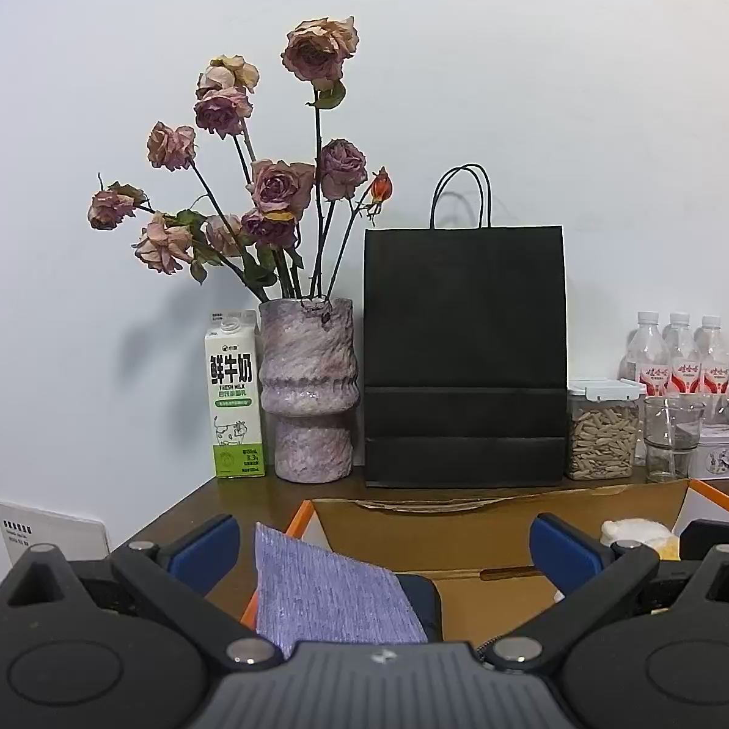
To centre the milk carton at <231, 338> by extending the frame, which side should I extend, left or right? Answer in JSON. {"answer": "left"}
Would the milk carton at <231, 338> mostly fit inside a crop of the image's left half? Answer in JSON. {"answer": "yes"}
